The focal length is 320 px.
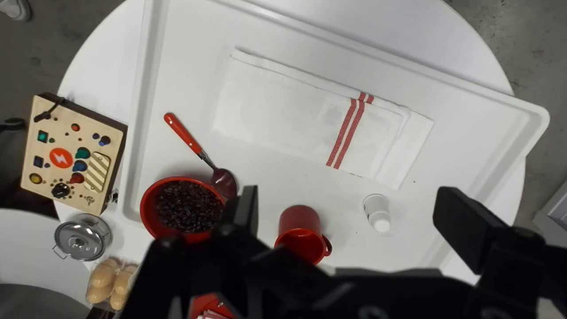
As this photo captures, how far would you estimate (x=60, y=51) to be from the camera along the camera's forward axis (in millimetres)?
1303

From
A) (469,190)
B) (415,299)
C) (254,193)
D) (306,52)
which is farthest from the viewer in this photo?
(469,190)

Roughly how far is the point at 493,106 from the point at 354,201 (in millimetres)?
280

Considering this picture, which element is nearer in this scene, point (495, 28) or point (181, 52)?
point (181, 52)

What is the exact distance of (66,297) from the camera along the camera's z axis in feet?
4.284

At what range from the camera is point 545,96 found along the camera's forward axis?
4.063 ft

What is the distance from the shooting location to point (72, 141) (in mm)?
561

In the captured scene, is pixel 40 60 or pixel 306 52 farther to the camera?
pixel 40 60

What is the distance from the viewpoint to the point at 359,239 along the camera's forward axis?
650mm

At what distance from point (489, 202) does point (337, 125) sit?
11.65 inches

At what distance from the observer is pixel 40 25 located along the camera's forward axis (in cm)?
125.3

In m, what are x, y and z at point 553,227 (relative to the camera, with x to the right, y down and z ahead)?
(1.120, 0.282, 1.350)

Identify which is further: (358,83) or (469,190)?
(469,190)

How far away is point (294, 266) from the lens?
91mm

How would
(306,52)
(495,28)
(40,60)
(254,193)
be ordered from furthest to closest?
(40,60), (495,28), (306,52), (254,193)

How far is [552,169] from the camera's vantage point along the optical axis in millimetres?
1367

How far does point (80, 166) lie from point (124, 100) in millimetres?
145

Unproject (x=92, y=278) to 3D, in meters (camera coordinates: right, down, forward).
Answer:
(-0.396, 0.245, 0.674)

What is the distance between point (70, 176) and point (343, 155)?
49.4 cm

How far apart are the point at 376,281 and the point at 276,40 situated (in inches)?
18.44

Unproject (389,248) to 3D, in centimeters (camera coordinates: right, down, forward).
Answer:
(21.1, 17.7, 65.1)

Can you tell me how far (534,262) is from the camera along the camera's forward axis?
0.095 meters
